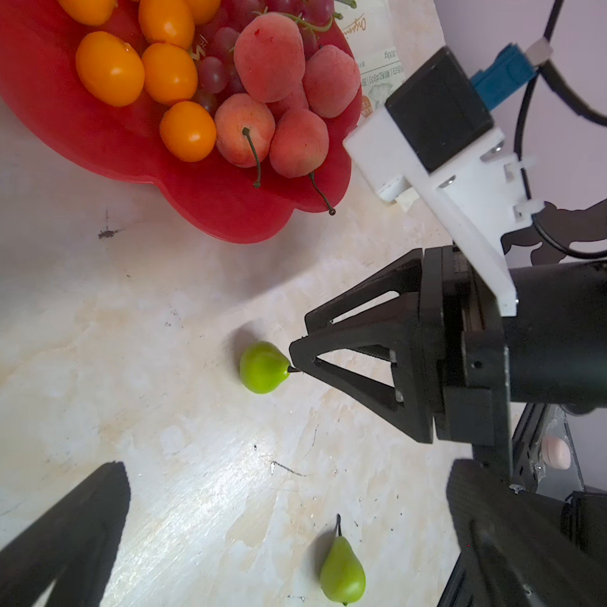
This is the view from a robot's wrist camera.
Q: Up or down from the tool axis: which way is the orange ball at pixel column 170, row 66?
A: Move up.
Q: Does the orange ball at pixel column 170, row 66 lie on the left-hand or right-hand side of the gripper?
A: Left.
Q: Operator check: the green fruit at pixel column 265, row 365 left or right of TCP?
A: Left.
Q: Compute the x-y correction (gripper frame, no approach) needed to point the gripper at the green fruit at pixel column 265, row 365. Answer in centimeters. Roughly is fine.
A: 1 centimeter to the left, 5 centimeters down.
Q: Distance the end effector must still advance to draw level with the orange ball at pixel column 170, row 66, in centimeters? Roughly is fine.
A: About 17 centimeters.
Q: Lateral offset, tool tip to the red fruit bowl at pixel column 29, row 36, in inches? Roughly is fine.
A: 4 inches to the left.
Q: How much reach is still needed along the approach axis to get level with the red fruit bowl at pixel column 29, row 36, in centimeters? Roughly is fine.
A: About 12 centimeters.
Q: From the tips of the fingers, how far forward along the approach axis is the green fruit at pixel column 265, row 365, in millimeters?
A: About 110 millimeters.
